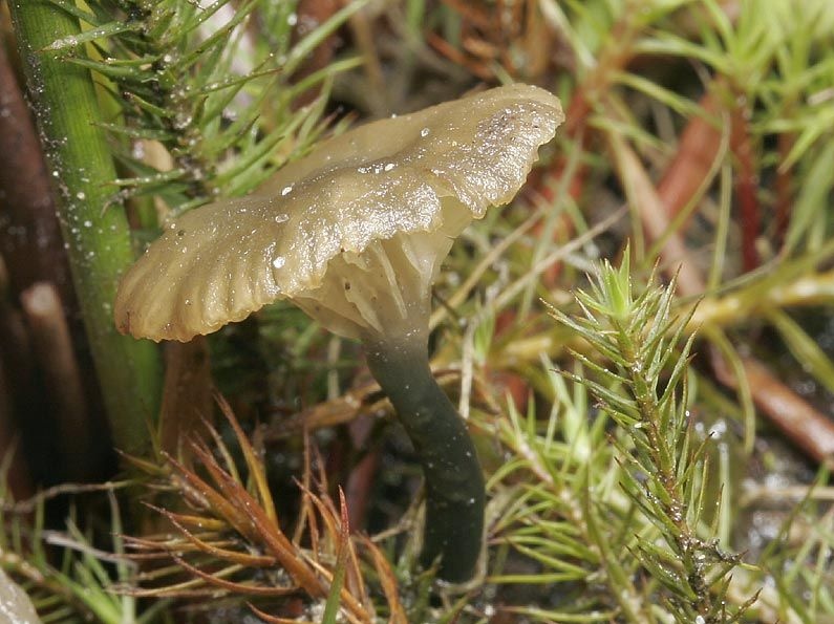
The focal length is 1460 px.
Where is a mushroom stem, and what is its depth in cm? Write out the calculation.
Pixel: (436, 454)
Edges: (401, 341), (470, 578)
Span in pixels = √((470 - 401)² + (578 - 341)²) = 247 px
Actual span ≈ 1.2 cm
Distance = focal length × actual span / span in pixels = 1460 × 1.2 / 247 = 7.1 cm
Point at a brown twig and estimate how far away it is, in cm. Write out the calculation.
Pixel: (60, 379)
Edges: (37, 284), (85, 479)
Span in pixels = √((85 - 37)² + (479 - 284)²) = 201 px
Actual span ≈ 1.1 cm
Distance = focal length × actual span / span in pixels = 1460 × 1.1 / 201 = 8.0 cm
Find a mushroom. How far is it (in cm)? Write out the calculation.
Pixel: (362, 264)
Edges: (400, 117), (421, 558)
Span in pixels = √((421 - 400)² + (558 - 117)²) = 441 px
Actual span ≈ 2.0 cm
Distance = focal length × actual span / span in pixels = 1460 × 2.0 / 441 = 6.6 cm
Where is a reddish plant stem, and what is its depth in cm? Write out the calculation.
Pixel: (745, 181)
Edges: (739, 98), (751, 270)
Span in pixels = √((751 - 739)² + (270 - 98)²) = 172 px
Actual span ≈ 1.1 cm
Distance = focal length × actual span / span in pixels = 1460 × 1.1 / 172 = 9.3 cm
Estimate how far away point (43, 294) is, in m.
0.080
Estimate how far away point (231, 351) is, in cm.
8.4
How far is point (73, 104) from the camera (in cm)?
6.9
